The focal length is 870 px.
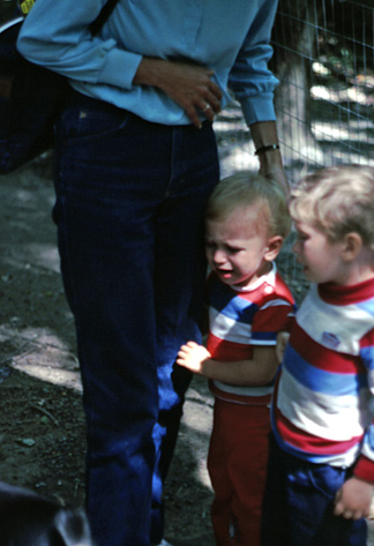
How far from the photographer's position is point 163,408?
8.91ft

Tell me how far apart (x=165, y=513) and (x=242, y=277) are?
1.23 meters

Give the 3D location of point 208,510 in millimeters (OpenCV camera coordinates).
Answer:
(83, 922, 3367)

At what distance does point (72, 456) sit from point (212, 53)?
1.89 m

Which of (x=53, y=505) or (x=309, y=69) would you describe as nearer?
(x=53, y=505)

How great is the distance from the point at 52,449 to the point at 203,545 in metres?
0.84

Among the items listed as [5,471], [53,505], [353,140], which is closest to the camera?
[53,505]

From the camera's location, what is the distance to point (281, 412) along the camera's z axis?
2.29 metres

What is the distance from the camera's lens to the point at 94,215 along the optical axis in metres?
2.34

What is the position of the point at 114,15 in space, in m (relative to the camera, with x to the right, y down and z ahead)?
(-0.19, -0.67, 2.30)

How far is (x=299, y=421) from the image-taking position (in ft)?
7.27

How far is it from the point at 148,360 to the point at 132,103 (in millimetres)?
716

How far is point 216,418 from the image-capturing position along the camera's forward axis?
2.71 m

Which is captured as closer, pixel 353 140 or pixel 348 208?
pixel 348 208

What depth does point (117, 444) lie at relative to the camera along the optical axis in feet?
8.21

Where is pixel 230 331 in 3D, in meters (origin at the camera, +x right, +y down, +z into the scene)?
(0.13, 0.18, 2.61)

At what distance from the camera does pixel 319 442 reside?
2.21 m

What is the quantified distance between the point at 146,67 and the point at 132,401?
92 cm

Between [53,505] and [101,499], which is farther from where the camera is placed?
[101,499]

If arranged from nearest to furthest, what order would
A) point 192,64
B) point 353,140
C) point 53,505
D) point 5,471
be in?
1. point 53,505
2. point 192,64
3. point 5,471
4. point 353,140

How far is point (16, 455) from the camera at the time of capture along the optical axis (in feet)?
11.7

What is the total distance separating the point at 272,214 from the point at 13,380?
7.11ft

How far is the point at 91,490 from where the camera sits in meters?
2.57
